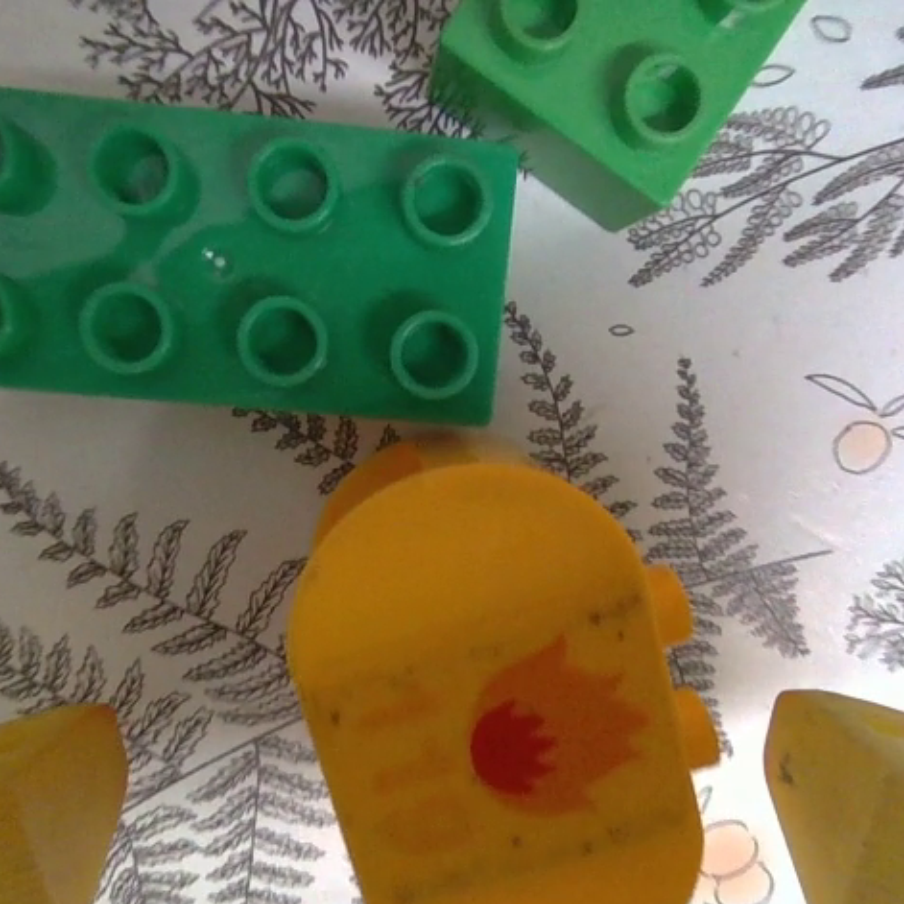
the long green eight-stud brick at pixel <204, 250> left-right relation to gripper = left
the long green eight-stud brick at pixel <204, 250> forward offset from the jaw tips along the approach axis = 1.2 centimeters
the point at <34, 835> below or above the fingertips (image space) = below
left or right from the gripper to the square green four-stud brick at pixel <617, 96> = right
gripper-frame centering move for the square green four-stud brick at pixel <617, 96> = right: 1.8 centimeters, up: 7.2 centimeters
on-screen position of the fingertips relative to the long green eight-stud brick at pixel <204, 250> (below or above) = below
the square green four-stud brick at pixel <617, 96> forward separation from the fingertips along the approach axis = 2.1 centimeters
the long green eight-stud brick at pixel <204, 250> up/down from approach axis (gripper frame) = up: 5.7 centimeters
